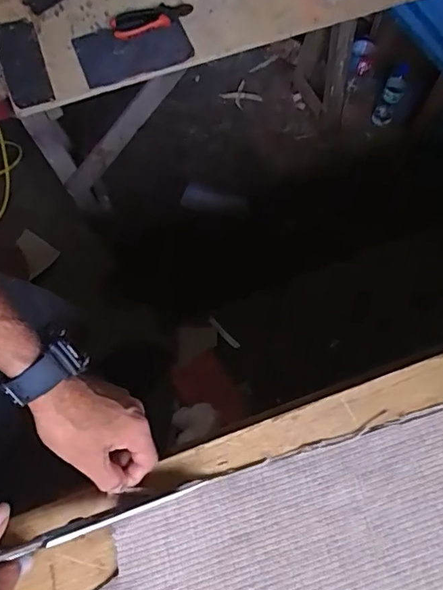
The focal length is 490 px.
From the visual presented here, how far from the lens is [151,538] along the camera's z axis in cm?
44.1

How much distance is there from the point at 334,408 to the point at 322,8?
972mm

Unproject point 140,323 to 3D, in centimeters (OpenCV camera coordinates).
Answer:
(-22.7, 8.0, 137.7)

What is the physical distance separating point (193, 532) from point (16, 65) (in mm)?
957

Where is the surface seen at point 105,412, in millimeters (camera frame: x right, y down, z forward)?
(-96, 98, 406)

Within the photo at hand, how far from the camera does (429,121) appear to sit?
150.5cm

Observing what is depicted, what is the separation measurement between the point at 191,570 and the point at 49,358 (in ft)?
0.76

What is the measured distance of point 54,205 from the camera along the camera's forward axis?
63.61 inches

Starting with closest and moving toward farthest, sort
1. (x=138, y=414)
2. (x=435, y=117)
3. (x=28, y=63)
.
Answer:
1. (x=138, y=414)
2. (x=28, y=63)
3. (x=435, y=117)

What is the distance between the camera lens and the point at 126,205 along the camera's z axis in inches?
66.18

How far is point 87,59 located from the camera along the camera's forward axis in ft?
3.40

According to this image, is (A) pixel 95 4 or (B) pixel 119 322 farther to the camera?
(B) pixel 119 322

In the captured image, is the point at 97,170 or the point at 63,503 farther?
the point at 97,170

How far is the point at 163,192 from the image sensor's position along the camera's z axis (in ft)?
5.53

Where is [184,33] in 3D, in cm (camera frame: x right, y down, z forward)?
(-7.7, -55.7, 105.0)

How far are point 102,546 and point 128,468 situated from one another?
0.259 ft

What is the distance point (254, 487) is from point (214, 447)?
5.3 cm

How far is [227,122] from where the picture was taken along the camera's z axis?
5.548 feet

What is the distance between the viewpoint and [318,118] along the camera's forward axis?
1.65 meters

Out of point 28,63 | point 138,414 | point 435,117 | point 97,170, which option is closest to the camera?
point 138,414

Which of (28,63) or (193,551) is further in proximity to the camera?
(28,63)

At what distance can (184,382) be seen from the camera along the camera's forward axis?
1.35 m

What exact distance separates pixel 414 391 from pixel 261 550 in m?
0.21
